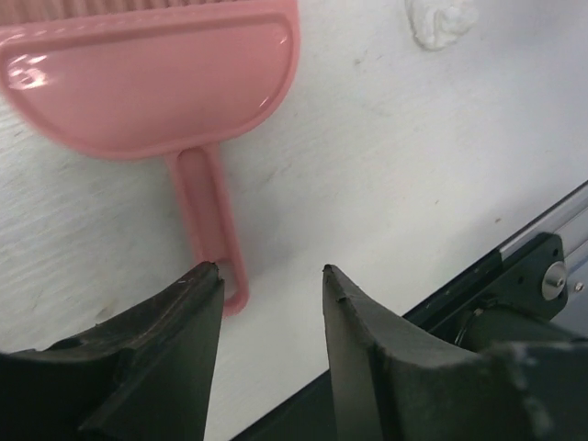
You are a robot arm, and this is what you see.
Operator: Which one is closer up, the surface at <383, 310> or the pink brush @ <144, 83>? Return JSON.
Robot: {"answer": "surface at <383, 310>"}
Operator: Find the distance between the surface at <108, 78> and the camera. Measure in centimeters. Return JSON.
Robot: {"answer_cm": 15.1}
Operator: I want to know how far the surface at <412, 230> is from the camera. Measure in centimeters. Return JSON.
Robot: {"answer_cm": 23.6}
Operator: Camera-to-surface at <562, 195> range? Measure in centimeters. Return JSON.
Robot: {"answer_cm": 29.7}
Operator: How far from the camera would you say the surface at <221, 404> is? Measure in centimeters. Return JSON.
Robot: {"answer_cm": 20.1}
Operator: What's the distance between the surface at <412, 230> and the surface at <156, 221>? Measure in centimeters. Return JSON.
Robot: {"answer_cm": 14.6}
Operator: Now determine: the surface at <156, 221> or the surface at <392, 50>, which is farther from the camera? Return JSON.
Robot: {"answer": "surface at <392, 50>"}
